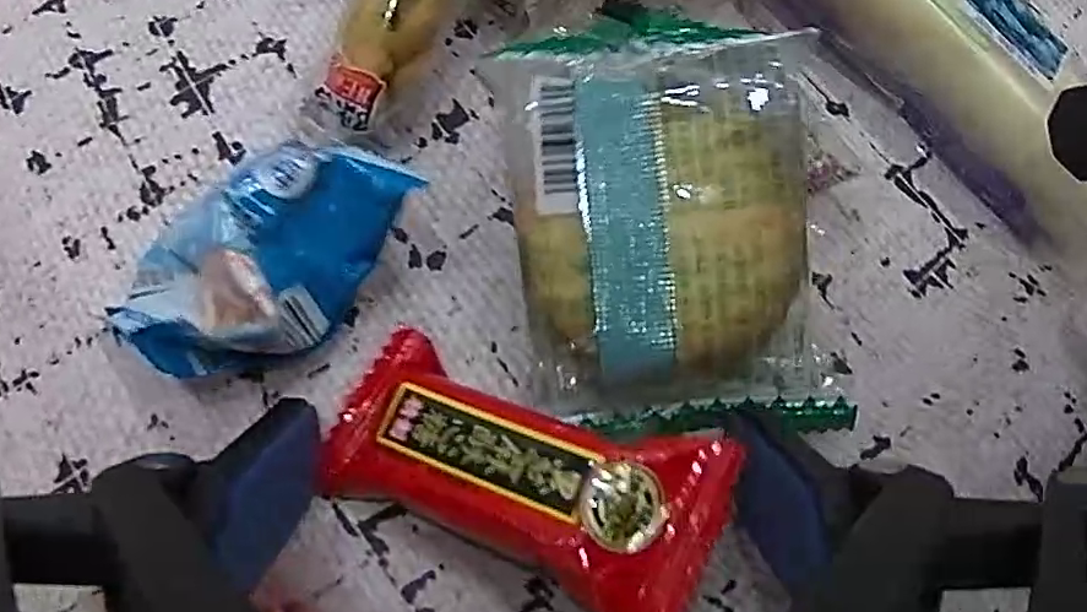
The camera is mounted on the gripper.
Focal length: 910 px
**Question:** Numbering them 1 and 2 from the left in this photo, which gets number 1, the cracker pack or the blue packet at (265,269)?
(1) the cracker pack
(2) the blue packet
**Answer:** (2)

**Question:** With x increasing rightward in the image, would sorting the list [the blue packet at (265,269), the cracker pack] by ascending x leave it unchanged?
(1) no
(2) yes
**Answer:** (2)

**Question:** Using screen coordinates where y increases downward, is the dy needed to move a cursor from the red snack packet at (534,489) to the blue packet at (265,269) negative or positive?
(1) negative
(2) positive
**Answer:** (1)

